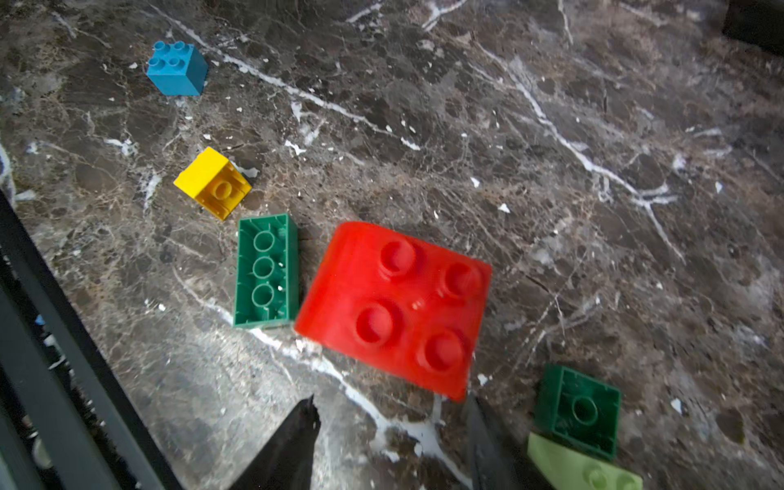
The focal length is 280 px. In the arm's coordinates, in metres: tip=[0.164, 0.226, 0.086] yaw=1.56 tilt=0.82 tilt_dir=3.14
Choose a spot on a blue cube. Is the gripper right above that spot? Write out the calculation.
Blue cube: pixel (178, 70)
Spot straight below the gripper: (391, 388)
Offset right in the picture ≈ -0.169 m
Offset up in the picture ≈ 0.215 m
Picture right, in the arm's axes = (cos(yaw), sin(yaw)) = (cos(1.56), sin(1.56)) = (0.011, 1.000)
Picture up, in the arm's axes = (-sin(yaw), cos(yaw)) = (-1.000, 0.011)
Move = offset right × picture right + offset up × picture up = -0.169 × (0.011, 1.000) + 0.215 × (-1.000, 0.011) = (-0.217, -0.167) m
New position = tip + move = (0.164, 0.226) + (-0.217, -0.167) = (-0.053, 0.059) m
Distance to move = √((-0.217)² + (-0.167)²) = 0.274 m
Lined up (within 0.02 m)? 0.274 ≥ 0.02, so no
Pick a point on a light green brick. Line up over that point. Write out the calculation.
Light green brick: pixel (584, 466)
Spot straight below the gripper: (391, 388)
Offset right in the picture ≈ 0.098 m
Offset up in the picture ≈ -0.031 m
Picture right, in the arm's axes = (cos(yaw), sin(yaw)) = (cos(1.56), sin(1.56)) = (0.011, 1.000)
Picture up, in the arm's axes = (-sin(yaw), cos(yaw)) = (-1.000, 0.011)
Move = offset right × picture right + offset up × picture up = 0.098 × (0.011, 1.000) + (-0.031) × (-1.000, 0.011) = (0.032, 0.098) m
New position = tip + move = (0.164, 0.226) + (0.032, 0.098) = (0.196, 0.324) m
Distance to move = √(0.032² + 0.098²) = 0.103 m
Lined up to begin with (within 0.02 m)? 0.103 ≥ 0.02, so no
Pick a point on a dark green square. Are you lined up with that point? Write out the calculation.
Dark green square: pixel (576, 409)
Spot straight below the gripper: (391, 388)
Offset right in the picture ≈ 0.100 m
Offset up in the picture ≈ -0.008 m
Picture right, in the arm's axes = (cos(yaw), sin(yaw)) = (cos(1.56), sin(1.56)) = (0.011, 1.000)
Picture up, in the arm's axes = (-sin(yaw), cos(yaw)) = (-1.000, 0.011)
Move = offset right × picture right + offset up × picture up = 0.100 × (0.011, 1.000) + (-0.008) × (-1.000, 0.011) = (0.009, 0.100) m
New position = tip + move = (0.164, 0.226) + (0.009, 0.100) = (0.173, 0.326) m
Distance to move = √(0.009² + 0.100²) = 0.100 m
Lined up (within 0.02 m)? 0.100 ≥ 0.02, so no
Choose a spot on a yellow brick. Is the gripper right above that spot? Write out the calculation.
Yellow brick: pixel (213, 182)
Spot straight below the gripper: (391, 388)
Offset right in the picture ≈ -0.115 m
Offset up in the picture ≈ 0.115 m
Picture right, in the arm's axes = (cos(yaw), sin(yaw)) = (cos(1.56), sin(1.56)) = (0.011, 1.000)
Picture up, in the arm's axes = (-sin(yaw), cos(yaw)) = (-1.000, 0.011)
Move = offset right × picture right + offset up × picture up = -0.115 × (0.011, 1.000) + 0.115 × (-1.000, 0.011) = (-0.116, -0.114) m
New position = tip + move = (0.164, 0.226) + (-0.116, -0.114) = (0.048, 0.112) m
Distance to move = √((-0.116)² + (-0.114)²) = 0.163 m
Lined up (within 0.02 m)? 0.163 ≥ 0.02, so no
